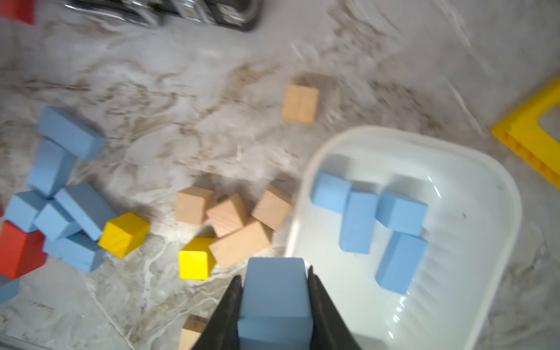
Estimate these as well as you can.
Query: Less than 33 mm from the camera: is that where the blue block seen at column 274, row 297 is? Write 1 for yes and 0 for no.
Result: 0
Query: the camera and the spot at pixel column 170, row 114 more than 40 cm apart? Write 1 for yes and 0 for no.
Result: 0
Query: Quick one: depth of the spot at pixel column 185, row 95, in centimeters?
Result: 21.3 cm
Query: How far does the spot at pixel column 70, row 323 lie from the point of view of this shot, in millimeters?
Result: 259 mm
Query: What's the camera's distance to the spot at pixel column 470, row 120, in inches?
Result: 7.8 in
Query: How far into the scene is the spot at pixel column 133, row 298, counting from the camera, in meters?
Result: 0.248 m
